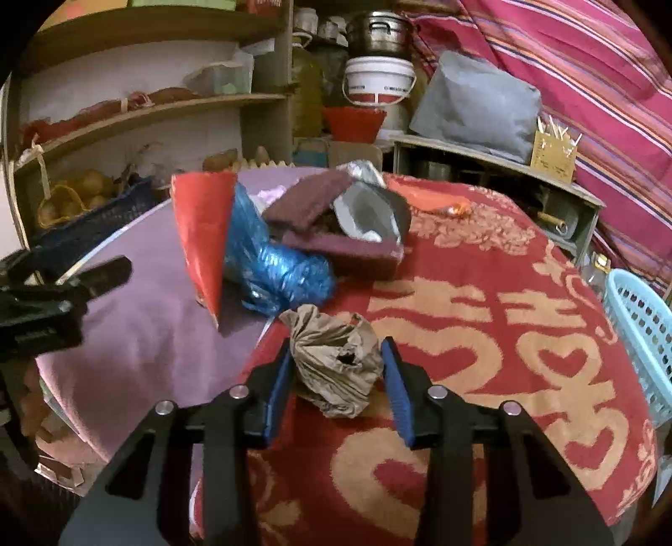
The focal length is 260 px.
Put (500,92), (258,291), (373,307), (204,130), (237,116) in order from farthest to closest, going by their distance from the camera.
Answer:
(237,116), (204,130), (500,92), (373,307), (258,291)

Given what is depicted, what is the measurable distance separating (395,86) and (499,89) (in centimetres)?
41.7

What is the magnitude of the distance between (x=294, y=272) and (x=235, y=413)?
4.15 inches

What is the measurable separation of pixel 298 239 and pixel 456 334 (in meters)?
0.128

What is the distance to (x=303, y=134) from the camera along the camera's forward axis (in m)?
0.898

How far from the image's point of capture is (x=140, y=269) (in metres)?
0.225

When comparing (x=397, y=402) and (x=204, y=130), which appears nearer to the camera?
(x=397, y=402)

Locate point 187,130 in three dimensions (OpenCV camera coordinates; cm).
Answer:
(-51.9, -50.4, 68.4)

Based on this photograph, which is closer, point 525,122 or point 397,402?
point 397,402

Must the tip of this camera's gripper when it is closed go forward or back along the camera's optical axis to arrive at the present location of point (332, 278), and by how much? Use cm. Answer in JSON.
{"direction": "forward", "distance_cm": 5.0}

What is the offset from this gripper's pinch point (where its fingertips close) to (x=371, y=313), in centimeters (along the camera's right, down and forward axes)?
(2.3, -1.0, 5.1)

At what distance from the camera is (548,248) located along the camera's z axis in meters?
0.266

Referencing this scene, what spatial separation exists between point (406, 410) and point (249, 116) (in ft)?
3.517

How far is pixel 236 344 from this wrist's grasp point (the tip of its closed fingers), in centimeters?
7.2

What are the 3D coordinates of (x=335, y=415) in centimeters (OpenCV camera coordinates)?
(-0.1, 6.4, 10.7)

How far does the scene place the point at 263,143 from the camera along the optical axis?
86.3 centimetres

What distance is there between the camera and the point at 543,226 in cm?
62.8

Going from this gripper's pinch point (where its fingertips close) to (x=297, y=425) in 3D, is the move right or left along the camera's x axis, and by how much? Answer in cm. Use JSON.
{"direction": "left", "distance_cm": 2.1}

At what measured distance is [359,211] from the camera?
20.9cm

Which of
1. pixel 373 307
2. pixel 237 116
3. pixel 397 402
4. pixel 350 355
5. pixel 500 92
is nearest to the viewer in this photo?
pixel 397 402

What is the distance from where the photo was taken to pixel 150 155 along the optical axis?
58.4cm

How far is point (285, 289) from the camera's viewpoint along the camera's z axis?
6.33 inches

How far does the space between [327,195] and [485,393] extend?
0.167 m

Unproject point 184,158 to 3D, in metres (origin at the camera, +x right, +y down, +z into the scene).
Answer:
(-0.534, -0.407, 0.718)

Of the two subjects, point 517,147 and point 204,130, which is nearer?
point 517,147

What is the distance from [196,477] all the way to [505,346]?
204 millimetres

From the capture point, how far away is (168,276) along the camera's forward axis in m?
0.215
